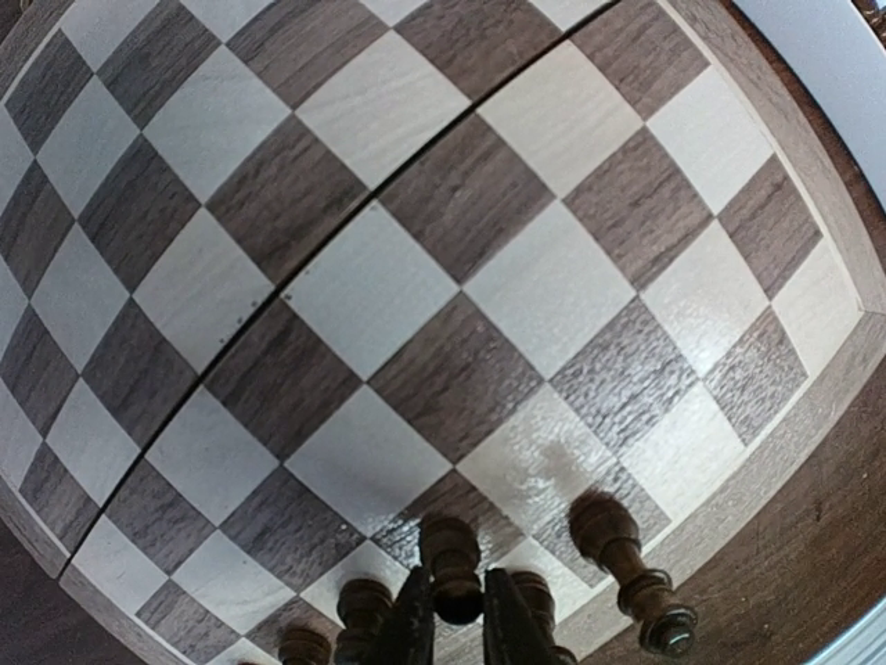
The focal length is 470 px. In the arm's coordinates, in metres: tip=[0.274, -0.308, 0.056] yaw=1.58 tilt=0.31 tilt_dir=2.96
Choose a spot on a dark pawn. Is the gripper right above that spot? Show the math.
Dark pawn: at (451, 560)
Spot straight below the gripper: (460, 588)
Offset right in the image: about -0.002 m
Offset up in the image: about 0.003 m
Image right, in the arm's axes = (cos(yaw), sin(yaw)) = (cos(1.58), sin(1.58)) = (-0.009, 1.000)
Image up, in the arm's axes = (-sin(yaw), cos(yaw)) = (-1.000, -0.009)
Move = offset right * image right + offset up * image up = -0.002 * (-0.009, 1.000) + 0.003 * (-1.000, -0.009) = (-0.003, -0.002) m
Goal = tip + move = (0.274, -0.308) + (-0.003, -0.002) = (0.271, -0.310) m
Distance to move = sqrt((-0.003)^2 + (-0.002)^2) = 0.004 m
Lined up (within 0.02 m)? 0.004 < 0.02, so yes
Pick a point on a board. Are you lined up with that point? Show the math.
Board: at (416, 277)
Spot straight below the gripper: (460, 588)
Offset right in the image: about -0.009 m
Offset up in the image: about 0.066 m
Image right, in the arm's axes = (cos(yaw), sin(yaw)) = (cos(1.58), sin(1.58)) = (-0.009, 1.000)
Image up, in the arm's axes = (-sin(yaw), cos(yaw)) = (-1.000, -0.009)
Move = offset right * image right + offset up * image up = -0.009 * (-0.009, 1.000) + 0.066 * (-1.000, -0.009) = (-0.066, -0.010) m
Goal = tip + move = (0.274, -0.308) + (-0.066, -0.010) = (0.208, -0.318) m
Distance to move = sqrt((-0.066)^2 + (-0.010)^2) = 0.067 m
Lined up (within 0.02 m)? 0.067 >= 0.02, so no
